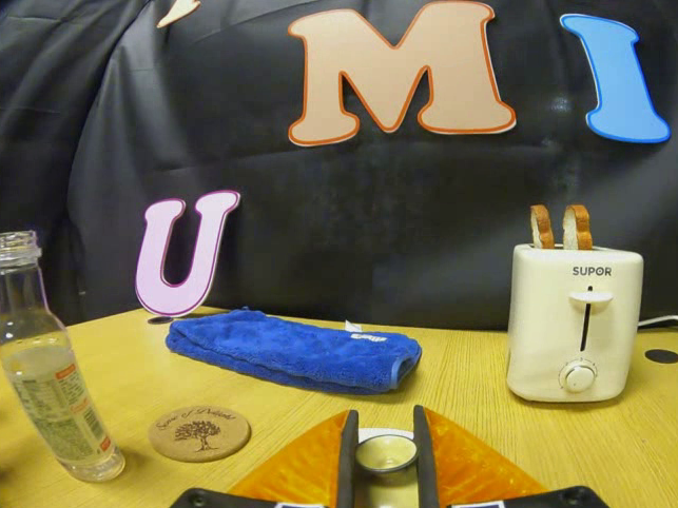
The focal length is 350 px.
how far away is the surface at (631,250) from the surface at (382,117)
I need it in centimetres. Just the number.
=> 52
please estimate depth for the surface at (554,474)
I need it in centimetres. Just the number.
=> 16
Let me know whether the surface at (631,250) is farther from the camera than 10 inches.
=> yes
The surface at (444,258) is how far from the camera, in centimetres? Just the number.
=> 59
